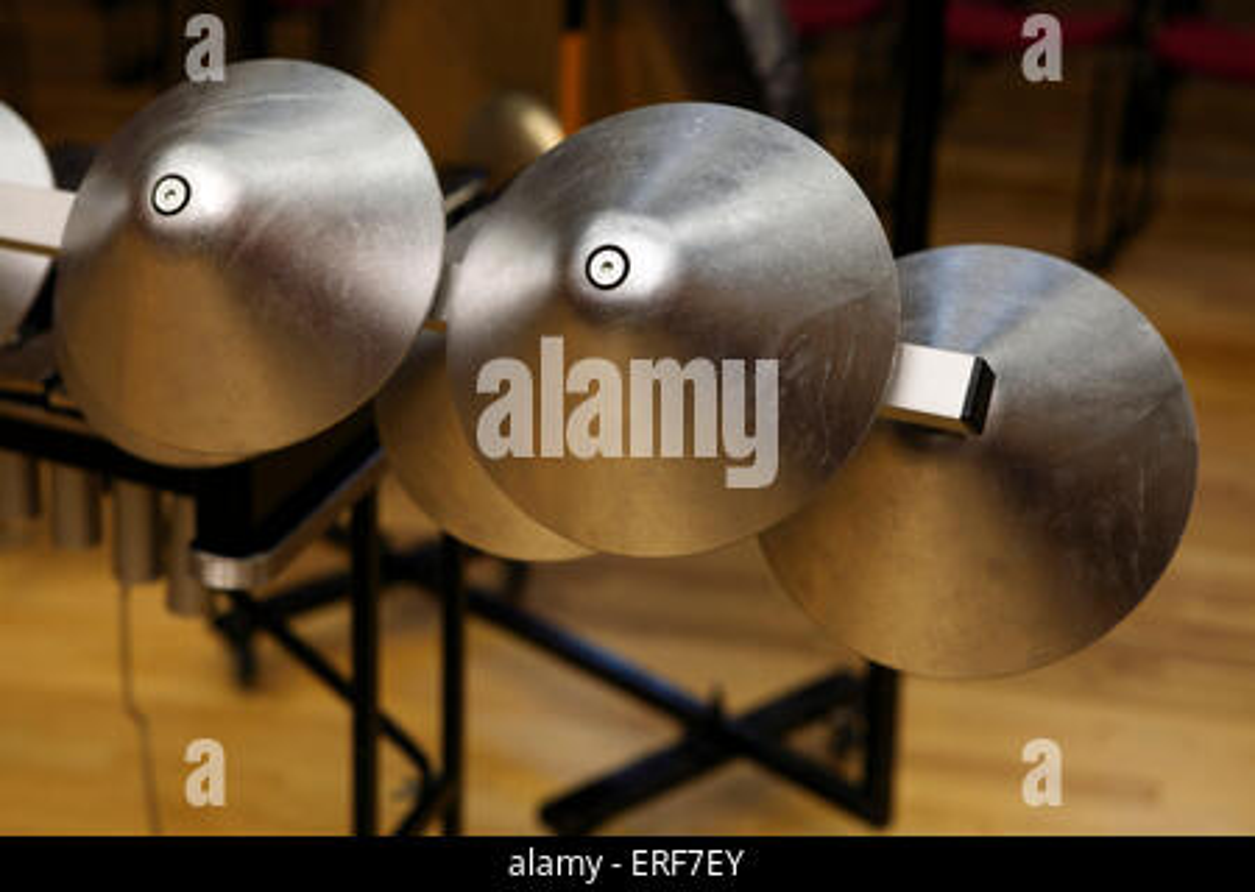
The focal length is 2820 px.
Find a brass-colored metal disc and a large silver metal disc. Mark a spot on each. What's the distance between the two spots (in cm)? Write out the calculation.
Brass-colored metal disc: pixel (1008, 486), depth ≈ 140.1 cm
Large silver metal disc: pixel (679, 294), depth ≈ 130.7 cm
Offset in the image plane ≈ 18.8 cm
Depth offset = 140.1 - 130.7 = 9.4 cm
Total distance = sqrt(offset in the image plane^2 + depth offset^2) = sqrt(18.8^2 + 9.4^2) = 21.0 cm
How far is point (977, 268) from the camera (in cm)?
146.9
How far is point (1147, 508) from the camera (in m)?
1.414
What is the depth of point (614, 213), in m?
1.323
